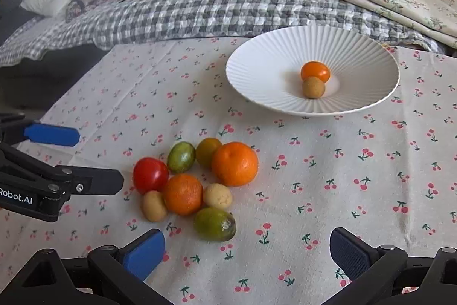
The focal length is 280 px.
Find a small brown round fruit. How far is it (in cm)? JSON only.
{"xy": [154, 210], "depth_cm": 24.0}
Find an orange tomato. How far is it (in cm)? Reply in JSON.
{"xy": [311, 69], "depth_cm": 32.5}
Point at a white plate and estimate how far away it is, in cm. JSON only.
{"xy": [263, 69], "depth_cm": 35.6}
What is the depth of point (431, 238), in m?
0.193
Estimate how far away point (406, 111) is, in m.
0.295
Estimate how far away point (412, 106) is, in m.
0.299
